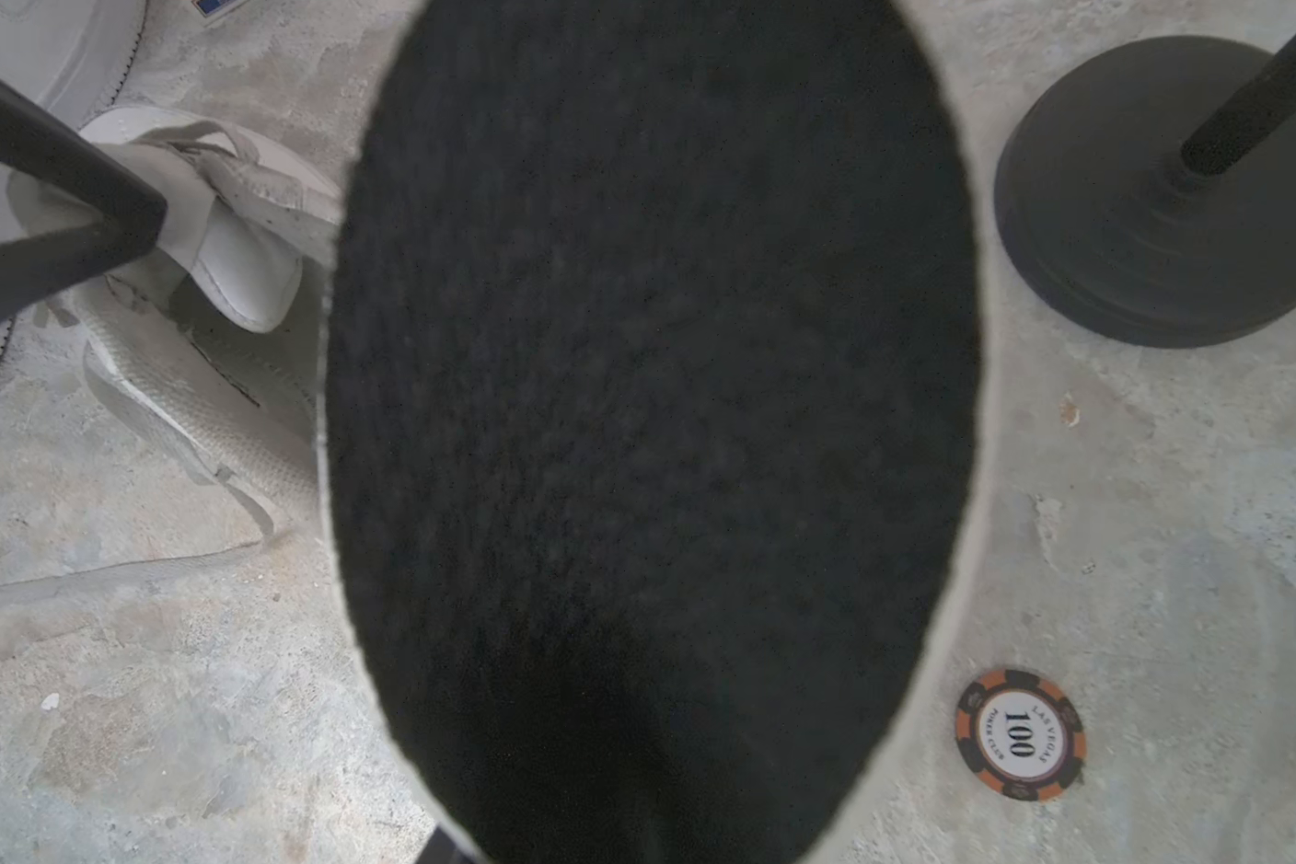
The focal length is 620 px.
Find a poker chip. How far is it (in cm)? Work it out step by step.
Location: (1020, 732)
Opposite edges: (975, 772), (1066, 696)
Apparent span = √((1066 − 975)² + (772 − 696)²) = 119 px
Real span ≈ 4.0 cm
Distance = focal length × real span / apparent span = 620 × 4.0 / 119 = 20.8 cm
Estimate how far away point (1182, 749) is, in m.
0.21
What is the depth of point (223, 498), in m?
0.29
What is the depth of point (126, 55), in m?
0.35
